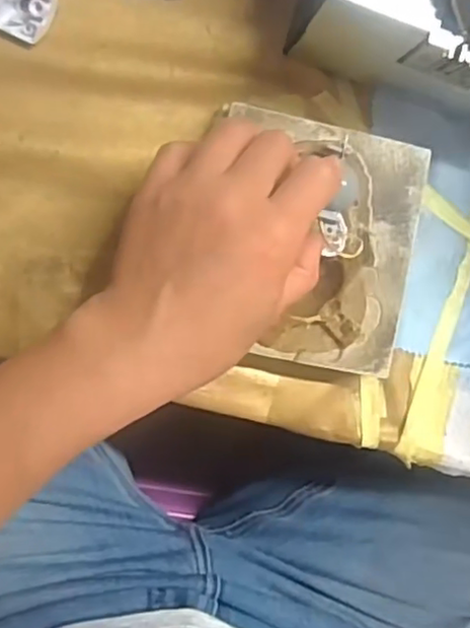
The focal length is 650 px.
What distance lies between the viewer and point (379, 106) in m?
0.34

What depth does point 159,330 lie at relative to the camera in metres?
0.24

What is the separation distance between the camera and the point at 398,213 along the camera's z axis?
317 millimetres

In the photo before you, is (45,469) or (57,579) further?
(57,579)

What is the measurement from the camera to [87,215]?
317 millimetres

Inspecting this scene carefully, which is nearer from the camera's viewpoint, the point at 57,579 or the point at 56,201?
the point at 56,201

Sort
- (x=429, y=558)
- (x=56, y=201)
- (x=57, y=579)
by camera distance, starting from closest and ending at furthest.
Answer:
(x=56, y=201)
(x=57, y=579)
(x=429, y=558)

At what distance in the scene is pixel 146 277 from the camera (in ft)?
0.80

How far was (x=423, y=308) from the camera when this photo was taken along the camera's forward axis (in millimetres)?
348

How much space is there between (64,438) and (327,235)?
0.481ft

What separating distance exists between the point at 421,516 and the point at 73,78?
1.122 ft

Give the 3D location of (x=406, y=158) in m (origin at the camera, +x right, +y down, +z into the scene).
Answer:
(0.085, -0.077, 0.318)

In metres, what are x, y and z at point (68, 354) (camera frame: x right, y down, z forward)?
(-0.062, 0.015, 0.243)

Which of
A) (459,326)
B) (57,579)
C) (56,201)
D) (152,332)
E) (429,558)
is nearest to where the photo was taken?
(152,332)

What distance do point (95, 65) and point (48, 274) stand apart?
105 mm

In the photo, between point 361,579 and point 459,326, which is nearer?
point 459,326

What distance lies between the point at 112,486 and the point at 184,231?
249 mm

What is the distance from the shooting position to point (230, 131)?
0.26m

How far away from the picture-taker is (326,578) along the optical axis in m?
0.44

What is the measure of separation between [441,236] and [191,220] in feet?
0.54

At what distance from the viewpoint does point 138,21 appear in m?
0.32

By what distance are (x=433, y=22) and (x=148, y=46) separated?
0.452ft

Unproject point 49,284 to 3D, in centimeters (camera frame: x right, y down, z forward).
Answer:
(-9.1, -1.5, 31.7)
